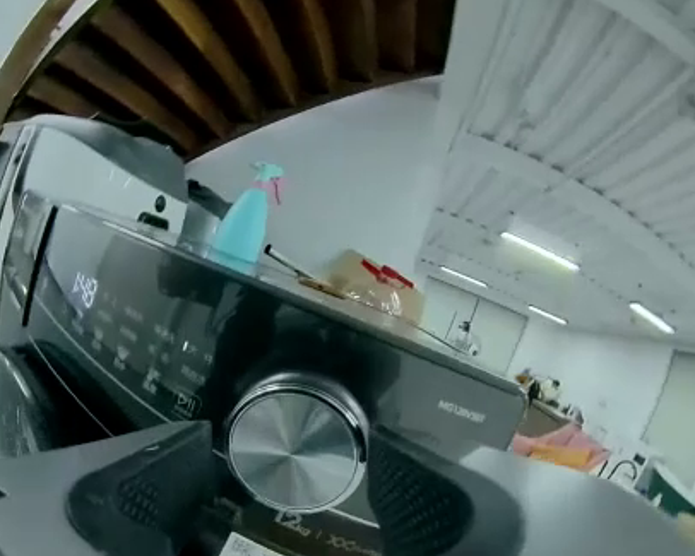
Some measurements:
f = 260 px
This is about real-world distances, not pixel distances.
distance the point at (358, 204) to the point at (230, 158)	0.99 m
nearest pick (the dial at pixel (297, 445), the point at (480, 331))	the dial at pixel (297, 445)
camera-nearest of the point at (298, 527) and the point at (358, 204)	the point at (298, 527)
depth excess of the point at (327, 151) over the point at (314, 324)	1.57 m
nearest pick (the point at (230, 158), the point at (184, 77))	the point at (184, 77)
